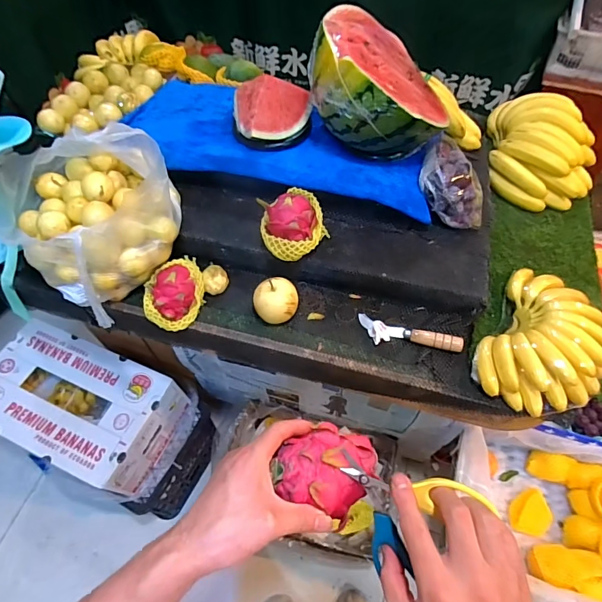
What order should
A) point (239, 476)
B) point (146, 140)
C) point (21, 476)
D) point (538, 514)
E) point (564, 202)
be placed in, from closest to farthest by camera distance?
point (239, 476) < point (146, 140) < point (564, 202) < point (538, 514) < point (21, 476)

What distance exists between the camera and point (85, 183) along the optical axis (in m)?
0.675

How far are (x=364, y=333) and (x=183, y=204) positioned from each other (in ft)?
1.430

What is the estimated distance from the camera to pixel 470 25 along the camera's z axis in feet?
5.587

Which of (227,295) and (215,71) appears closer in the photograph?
(227,295)

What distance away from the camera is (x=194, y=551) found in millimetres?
298

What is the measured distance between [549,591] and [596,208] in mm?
1890

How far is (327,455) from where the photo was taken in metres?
0.353

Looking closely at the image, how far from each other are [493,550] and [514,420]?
1.365 feet

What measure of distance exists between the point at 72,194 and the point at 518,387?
0.804m

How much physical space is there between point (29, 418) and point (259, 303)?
795 millimetres

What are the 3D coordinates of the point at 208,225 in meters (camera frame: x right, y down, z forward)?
(-0.178, -0.146, 0.781)

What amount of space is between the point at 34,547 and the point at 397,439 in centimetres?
124.2

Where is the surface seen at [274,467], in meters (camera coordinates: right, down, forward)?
(-0.023, 0.148, 0.361)

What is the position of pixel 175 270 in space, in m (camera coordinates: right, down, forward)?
(-0.222, -0.054, 0.713)

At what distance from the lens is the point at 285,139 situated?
0.755 meters

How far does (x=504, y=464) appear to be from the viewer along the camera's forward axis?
1.063 metres

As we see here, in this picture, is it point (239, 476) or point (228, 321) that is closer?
point (239, 476)

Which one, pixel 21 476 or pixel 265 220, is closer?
pixel 265 220

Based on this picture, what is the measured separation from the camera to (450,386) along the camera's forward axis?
66.2 cm

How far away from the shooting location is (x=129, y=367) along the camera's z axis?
3.680 feet

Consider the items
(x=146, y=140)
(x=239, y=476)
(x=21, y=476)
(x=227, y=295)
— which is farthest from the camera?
(x=21, y=476)

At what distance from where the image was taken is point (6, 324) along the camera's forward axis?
5.982 feet
